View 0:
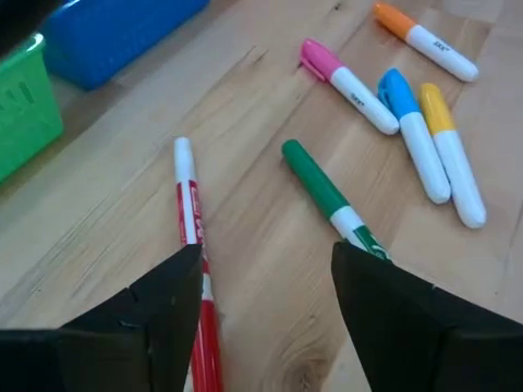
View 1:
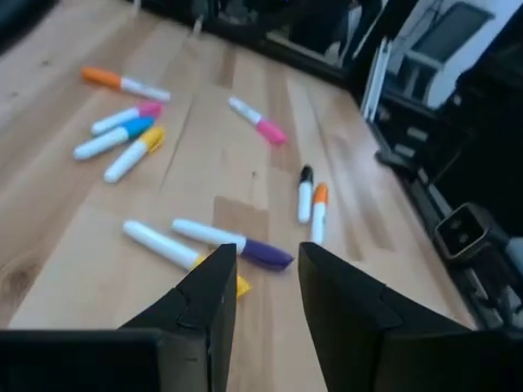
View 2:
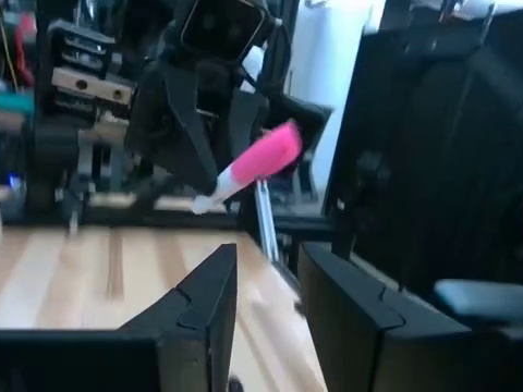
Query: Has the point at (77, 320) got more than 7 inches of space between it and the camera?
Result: Yes
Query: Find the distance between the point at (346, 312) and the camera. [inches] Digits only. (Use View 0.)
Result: 3.8
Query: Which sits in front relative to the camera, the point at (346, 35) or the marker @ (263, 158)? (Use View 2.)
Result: marker @ (263, 158)
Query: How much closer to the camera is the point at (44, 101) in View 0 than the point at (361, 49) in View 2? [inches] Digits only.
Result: 106.3
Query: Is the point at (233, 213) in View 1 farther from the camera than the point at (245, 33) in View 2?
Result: Yes
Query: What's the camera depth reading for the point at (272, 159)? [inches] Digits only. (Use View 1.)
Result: 14.6
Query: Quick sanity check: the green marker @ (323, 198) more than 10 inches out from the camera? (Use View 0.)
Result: No
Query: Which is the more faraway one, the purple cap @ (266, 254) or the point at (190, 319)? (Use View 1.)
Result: purple cap @ (266, 254)
